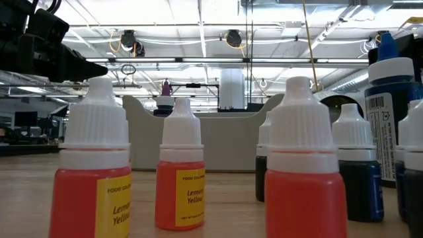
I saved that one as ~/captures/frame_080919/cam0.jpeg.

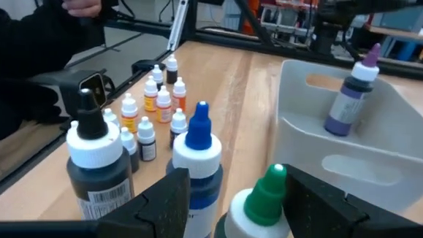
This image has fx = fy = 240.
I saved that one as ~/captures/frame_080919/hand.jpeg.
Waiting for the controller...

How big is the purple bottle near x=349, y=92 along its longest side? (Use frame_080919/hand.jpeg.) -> 120 mm
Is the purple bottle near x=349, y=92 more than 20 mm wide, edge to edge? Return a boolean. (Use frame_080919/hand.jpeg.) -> true
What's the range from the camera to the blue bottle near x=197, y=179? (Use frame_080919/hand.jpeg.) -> 131 mm
